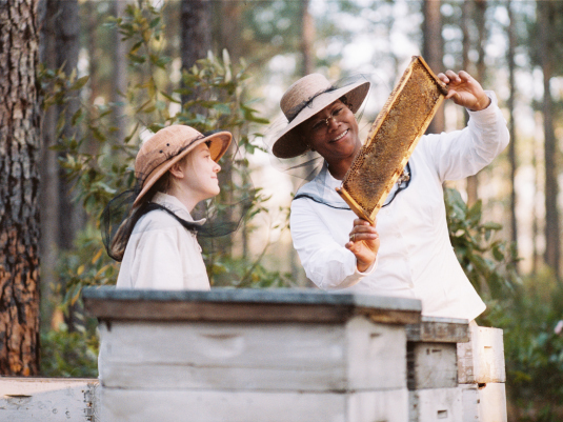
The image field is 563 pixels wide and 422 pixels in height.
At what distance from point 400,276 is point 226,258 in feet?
9.17

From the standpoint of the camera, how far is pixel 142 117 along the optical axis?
4.60 meters

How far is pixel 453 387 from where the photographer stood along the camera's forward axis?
2099mm

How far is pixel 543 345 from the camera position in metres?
6.77

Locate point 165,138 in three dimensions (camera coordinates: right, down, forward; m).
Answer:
(-0.48, -0.30, 2.62)

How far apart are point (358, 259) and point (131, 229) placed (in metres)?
0.91

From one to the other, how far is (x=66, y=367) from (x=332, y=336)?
440 centimetres

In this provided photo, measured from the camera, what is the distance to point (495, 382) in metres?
2.51

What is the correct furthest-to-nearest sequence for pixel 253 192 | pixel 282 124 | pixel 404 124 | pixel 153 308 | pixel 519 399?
pixel 519 399
pixel 253 192
pixel 282 124
pixel 404 124
pixel 153 308

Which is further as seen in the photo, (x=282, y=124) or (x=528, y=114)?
(x=528, y=114)

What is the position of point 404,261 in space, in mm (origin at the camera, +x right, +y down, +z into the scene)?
(535, 220, 2715)

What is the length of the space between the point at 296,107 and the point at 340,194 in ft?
2.96

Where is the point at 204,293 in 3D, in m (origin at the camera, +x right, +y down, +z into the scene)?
(-0.20, 0.21, 1.60)

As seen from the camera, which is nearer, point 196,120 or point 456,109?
point 196,120

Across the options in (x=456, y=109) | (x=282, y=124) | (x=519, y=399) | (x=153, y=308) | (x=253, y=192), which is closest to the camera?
(x=153, y=308)

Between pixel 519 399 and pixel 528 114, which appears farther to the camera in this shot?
pixel 528 114

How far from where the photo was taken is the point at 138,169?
2.64 m

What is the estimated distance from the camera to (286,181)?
392 centimetres

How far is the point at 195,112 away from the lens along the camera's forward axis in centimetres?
494

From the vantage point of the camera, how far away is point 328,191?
9.83ft

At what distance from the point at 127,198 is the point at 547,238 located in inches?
657

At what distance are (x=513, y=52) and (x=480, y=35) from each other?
2795 millimetres

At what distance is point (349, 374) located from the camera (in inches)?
60.8
